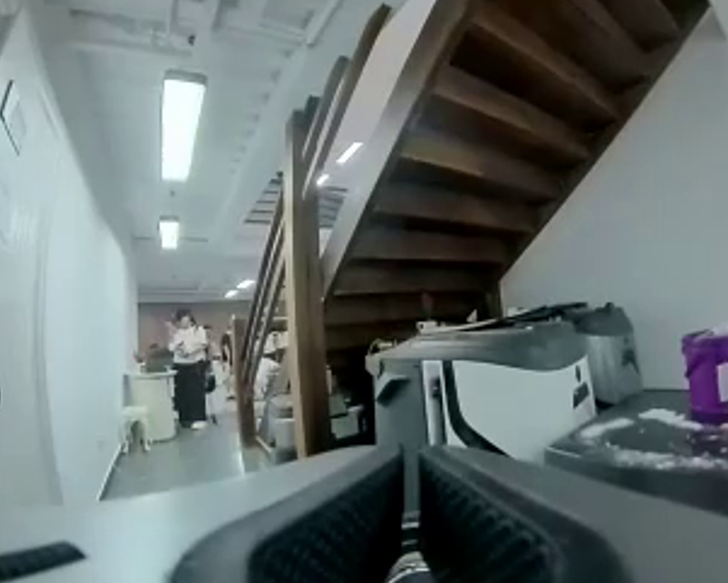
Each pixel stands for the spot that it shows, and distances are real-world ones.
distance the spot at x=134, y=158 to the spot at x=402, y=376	293 centimetres.
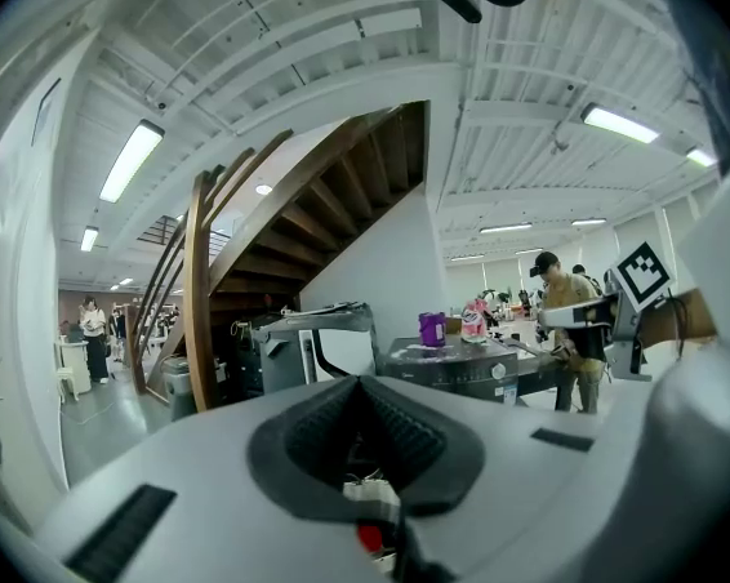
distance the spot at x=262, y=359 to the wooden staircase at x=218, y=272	77 centimetres.
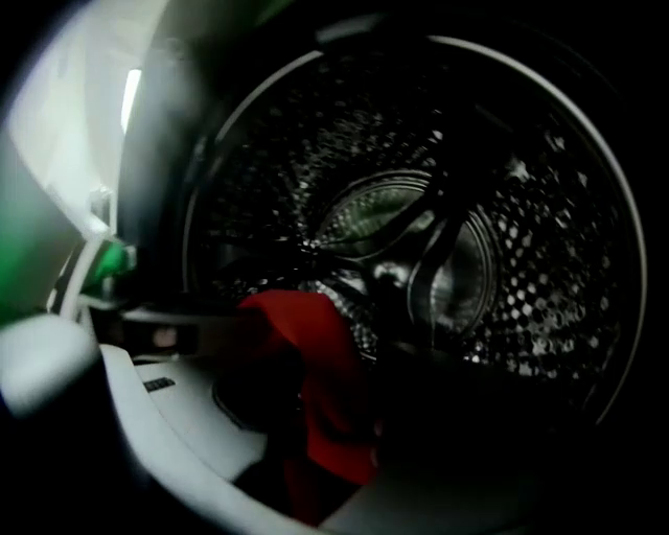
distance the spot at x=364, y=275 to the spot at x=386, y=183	27 centimetres.
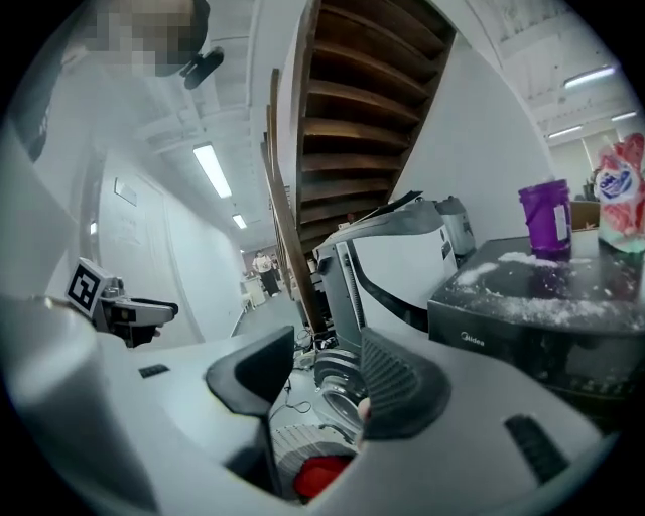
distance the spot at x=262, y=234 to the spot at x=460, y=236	458 centimetres.
